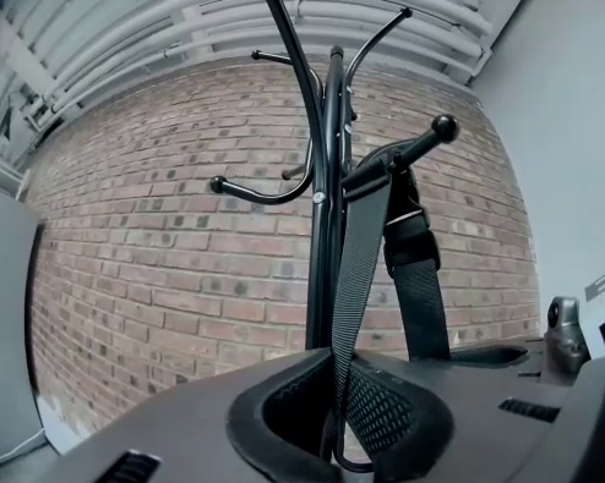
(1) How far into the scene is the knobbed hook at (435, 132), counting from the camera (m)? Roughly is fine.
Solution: Roughly 0.11 m
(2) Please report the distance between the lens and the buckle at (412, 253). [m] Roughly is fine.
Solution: Roughly 0.12 m
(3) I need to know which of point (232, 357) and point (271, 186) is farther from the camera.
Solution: Point (271, 186)
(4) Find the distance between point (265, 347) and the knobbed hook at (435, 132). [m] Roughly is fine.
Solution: Roughly 0.51 m
